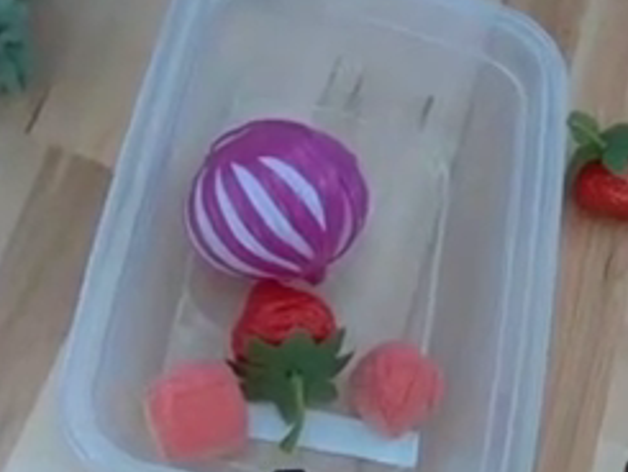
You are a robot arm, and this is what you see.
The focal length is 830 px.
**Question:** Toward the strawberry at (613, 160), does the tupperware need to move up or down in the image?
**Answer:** down

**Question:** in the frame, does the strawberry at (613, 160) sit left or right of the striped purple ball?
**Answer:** right

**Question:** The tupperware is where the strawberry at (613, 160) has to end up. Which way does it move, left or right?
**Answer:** left

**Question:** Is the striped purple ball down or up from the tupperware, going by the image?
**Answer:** down

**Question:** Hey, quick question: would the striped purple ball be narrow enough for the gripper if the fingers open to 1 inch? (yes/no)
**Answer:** no

